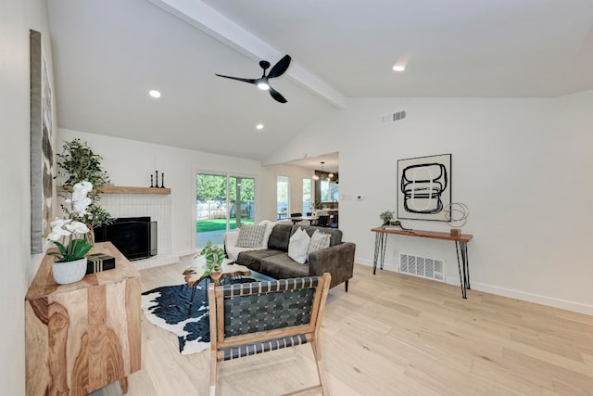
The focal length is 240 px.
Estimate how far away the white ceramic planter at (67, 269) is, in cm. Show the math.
Endpoints: (51, 269), (86, 269)
True size ≈ 22.1 cm
Size in pixels = 86 - 51 = 35 px
Depth = focal length * true size / size in pixels = 240 * 22.1 / 35 = 151.5 cm
